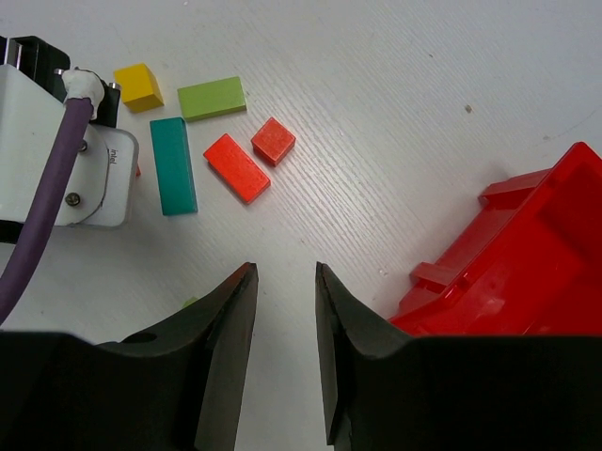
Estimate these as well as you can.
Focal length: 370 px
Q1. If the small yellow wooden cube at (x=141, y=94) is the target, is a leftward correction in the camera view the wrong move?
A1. No.

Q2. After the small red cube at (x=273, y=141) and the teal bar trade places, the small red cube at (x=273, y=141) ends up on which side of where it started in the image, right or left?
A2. Left.

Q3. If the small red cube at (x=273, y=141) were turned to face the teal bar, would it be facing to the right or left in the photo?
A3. Left.

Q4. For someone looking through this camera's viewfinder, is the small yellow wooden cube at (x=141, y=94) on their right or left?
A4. Left.

